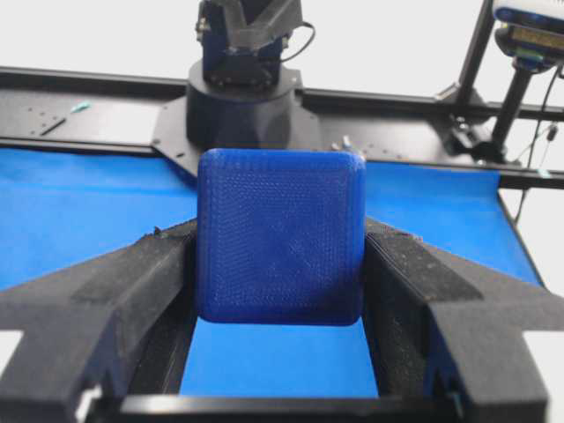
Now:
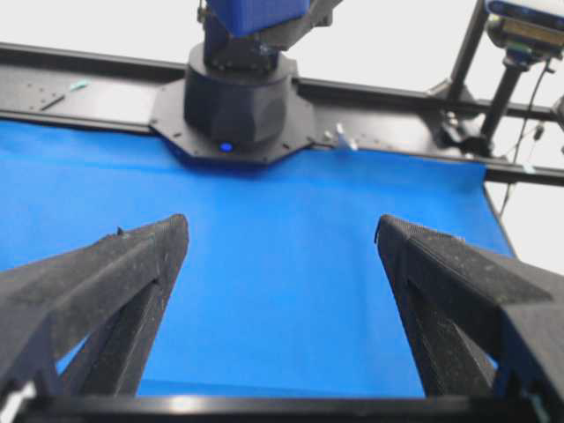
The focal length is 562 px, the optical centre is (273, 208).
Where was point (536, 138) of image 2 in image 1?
[549, 139]
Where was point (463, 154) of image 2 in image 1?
[474, 161]
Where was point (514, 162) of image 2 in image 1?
[528, 166]
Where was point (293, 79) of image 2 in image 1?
[297, 91]
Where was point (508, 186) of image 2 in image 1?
[523, 192]
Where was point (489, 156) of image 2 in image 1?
[502, 161]
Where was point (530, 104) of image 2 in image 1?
[544, 104]
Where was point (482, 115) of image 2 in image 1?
[493, 119]
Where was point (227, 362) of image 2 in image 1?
[237, 394]
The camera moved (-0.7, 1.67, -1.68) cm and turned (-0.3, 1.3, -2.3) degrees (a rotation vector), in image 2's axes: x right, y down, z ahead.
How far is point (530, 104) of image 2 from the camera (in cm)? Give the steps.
In image 1: (544, 104)
Lens distortion: small
Without the rotation = (544, 104) rotated by (0.3, -1.3, 2.3) degrees = (533, 113)
Disparity in y = 113 − 104 = 9 px, too small to triangulate
Depth ≈ 68.4 cm
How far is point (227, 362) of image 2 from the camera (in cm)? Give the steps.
In image 1: (237, 394)
Lens distortion: small
Without the rotation = (237, 394) rotated by (0.3, -1.3, 2.3) degrees = (217, 389)
Disparity in y = 389 − 362 = 27 px
Pixels from centre = 389 − 208 = 181 px
Depth = (focal length × move down − pixels from centre × move ahead) / disparity = (562 × 1.67 − 181 × (-1.68)) / 27 = (938.54 − (-304.08)) / 27 = 1242.62 / 27 = 46.0 cm
